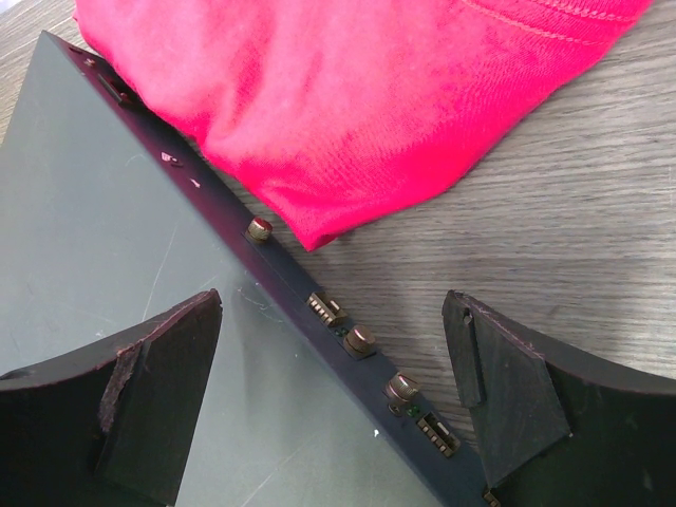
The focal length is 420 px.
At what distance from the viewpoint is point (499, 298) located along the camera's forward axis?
153mm

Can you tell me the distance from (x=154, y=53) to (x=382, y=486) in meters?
0.22

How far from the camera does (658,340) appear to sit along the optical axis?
0.422 feet

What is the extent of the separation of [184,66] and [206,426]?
167 millimetres

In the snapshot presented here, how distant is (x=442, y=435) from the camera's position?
0.15 m

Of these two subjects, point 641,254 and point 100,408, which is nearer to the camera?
point 100,408

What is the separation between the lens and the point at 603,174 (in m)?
0.14

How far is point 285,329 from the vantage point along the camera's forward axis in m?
0.15

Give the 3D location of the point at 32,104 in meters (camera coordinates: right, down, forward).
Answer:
(-0.193, -0.093, 0.256)

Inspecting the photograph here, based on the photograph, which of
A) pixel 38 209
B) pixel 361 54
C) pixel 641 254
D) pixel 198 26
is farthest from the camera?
pixel 38 209

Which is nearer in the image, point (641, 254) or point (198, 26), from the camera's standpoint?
point (641, 254)

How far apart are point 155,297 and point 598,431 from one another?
0.18 meters

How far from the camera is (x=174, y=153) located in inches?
8.38

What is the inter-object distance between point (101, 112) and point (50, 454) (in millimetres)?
207

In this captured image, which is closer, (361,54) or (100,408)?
(100,408)

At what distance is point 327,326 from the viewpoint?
0.16 m

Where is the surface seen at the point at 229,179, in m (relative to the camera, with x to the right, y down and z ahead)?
(-0.059, -0.040, 0.222)

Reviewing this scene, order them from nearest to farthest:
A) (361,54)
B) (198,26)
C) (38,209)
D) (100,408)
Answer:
(100,408) → (361,54) → (198,26) → (38,209)

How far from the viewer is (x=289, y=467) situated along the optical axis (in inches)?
5.82

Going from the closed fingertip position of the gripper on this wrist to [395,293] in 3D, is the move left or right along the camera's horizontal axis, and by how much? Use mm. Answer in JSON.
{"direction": "right", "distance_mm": 26}

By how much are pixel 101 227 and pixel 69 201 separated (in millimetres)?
38

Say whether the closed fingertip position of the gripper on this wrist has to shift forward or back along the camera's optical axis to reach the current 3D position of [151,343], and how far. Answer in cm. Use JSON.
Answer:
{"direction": "back", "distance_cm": 5.5}

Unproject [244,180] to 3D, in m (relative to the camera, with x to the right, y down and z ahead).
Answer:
(-0.045, -0.034, 0.195)

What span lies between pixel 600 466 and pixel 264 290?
11.8 centimetres

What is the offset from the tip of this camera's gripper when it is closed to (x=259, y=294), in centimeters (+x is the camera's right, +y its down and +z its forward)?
(-2.8, -0.2, 0.9)

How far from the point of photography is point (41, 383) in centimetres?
6.5

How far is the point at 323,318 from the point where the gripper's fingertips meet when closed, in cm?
1.7
